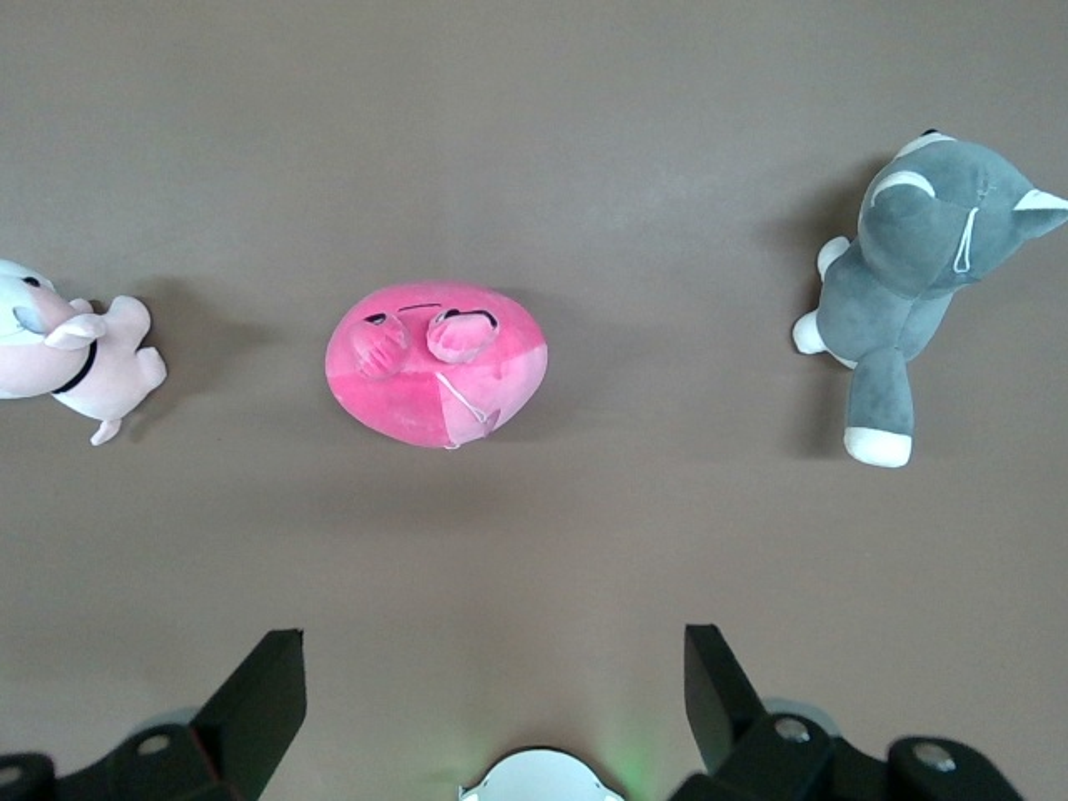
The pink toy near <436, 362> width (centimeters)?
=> 18 cm
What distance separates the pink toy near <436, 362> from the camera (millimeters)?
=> 490 mm
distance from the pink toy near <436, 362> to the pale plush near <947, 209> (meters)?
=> 0.39 m
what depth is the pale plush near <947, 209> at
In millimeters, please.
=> 460 mm
